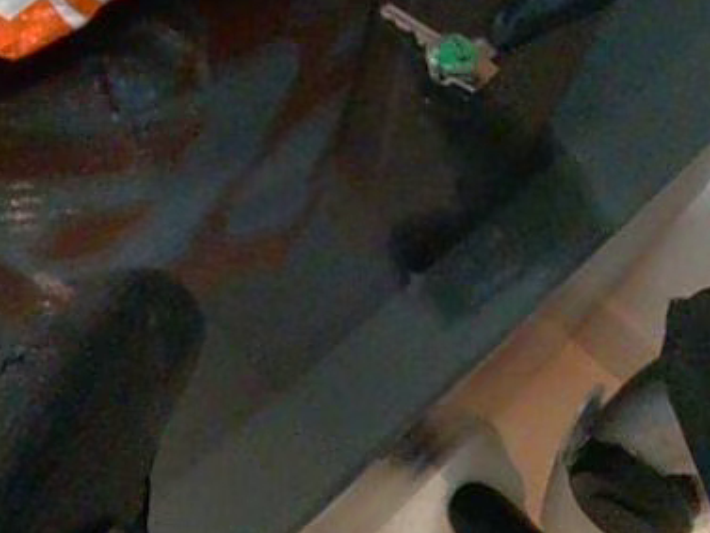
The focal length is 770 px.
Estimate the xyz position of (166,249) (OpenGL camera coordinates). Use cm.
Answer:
(-6.2, 0.6, -25.3)

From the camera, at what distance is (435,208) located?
26.6 centimetres

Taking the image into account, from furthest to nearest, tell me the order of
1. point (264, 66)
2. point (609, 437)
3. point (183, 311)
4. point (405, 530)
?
point (405, 530) > point (609, 437) > point (264, 66) > point (183, 311)

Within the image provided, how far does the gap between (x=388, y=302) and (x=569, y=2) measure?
141mm

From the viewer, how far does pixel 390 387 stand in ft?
0.77

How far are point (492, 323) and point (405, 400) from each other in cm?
3.9

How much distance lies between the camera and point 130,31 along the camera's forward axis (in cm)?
29.6

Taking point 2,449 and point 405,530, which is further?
point 405,530

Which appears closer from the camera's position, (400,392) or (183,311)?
(183,311)

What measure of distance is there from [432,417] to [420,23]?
155mm

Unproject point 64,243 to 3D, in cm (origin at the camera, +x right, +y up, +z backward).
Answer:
(-9.6, 0.7, -25.2)

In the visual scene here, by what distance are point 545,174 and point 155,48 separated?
155 millimetres

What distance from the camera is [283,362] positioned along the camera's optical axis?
0.777 feet

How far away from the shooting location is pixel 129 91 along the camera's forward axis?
28.3 cm

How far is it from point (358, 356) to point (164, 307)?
153 mm

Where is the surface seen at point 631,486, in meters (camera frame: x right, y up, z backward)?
(0.159, -0.127, -0.442)

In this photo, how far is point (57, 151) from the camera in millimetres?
269

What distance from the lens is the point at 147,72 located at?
0.29 metres

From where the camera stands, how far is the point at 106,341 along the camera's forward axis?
74 millimetres

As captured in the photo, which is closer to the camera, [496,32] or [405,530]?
[496,32]

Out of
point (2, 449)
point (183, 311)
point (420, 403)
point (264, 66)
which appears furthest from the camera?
point (264, 66)

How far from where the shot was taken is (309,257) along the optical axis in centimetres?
25.5

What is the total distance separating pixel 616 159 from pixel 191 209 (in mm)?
154
